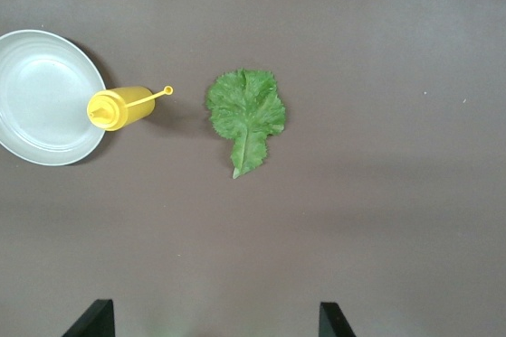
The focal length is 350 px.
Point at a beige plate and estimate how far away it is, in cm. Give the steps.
Pixel: (36, 97)
Endpoints: (38, 30), (38, 163)
Size in pixels = 163 - 30 = 133 px
Actual size: about 20.2 cm
Depth = focal length * actual size / size in pixels = 350 * 20.2 / 133 = 53.2 cm
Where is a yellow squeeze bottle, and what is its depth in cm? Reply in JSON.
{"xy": [119, 107], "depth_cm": 40.0}
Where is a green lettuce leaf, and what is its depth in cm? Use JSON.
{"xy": [245, 114], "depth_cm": 53.3}
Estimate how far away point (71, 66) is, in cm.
52.1
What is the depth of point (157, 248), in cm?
62.2
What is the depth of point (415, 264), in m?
0.63
